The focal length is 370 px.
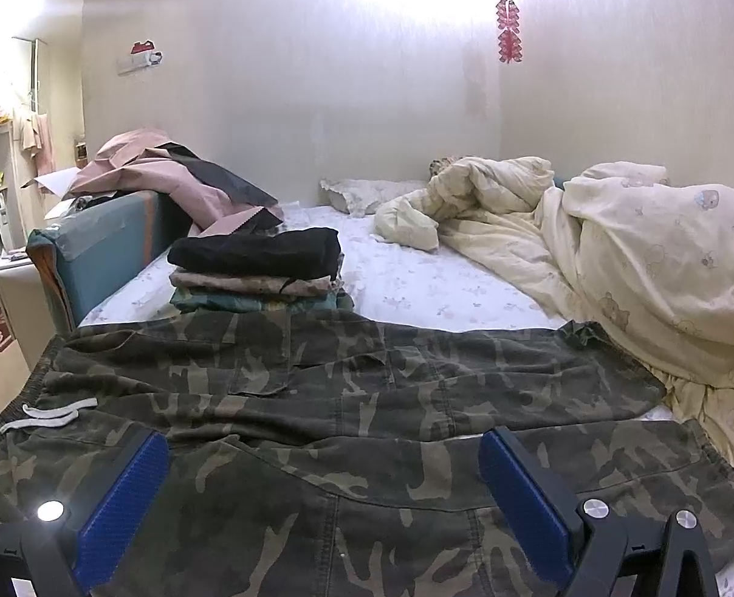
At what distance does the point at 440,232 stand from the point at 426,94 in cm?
94.1

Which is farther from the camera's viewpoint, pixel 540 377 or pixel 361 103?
pixel 361 103

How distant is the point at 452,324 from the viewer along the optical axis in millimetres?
643

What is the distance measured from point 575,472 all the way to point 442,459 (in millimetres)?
153

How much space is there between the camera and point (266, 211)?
1109mm

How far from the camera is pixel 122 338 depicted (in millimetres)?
478

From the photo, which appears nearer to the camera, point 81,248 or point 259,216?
point 81,248

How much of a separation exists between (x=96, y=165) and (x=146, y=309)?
835mm

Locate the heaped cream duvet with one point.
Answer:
(692, 285)

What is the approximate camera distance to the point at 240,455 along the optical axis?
31.5 cm

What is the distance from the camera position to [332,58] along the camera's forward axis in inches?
58.55

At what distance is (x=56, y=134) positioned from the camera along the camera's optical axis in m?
2.22

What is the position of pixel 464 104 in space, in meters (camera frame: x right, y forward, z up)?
(0.516, 1.684, 0.988)

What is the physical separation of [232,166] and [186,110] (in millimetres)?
362

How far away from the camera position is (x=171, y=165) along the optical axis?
100.6 cm

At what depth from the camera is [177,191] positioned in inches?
37.50

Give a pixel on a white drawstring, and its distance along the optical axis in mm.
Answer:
(49, 416), 326 mm

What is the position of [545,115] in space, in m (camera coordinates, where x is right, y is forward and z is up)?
(0.805, 1.377, 0.807)

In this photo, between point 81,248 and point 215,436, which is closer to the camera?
point 215,436
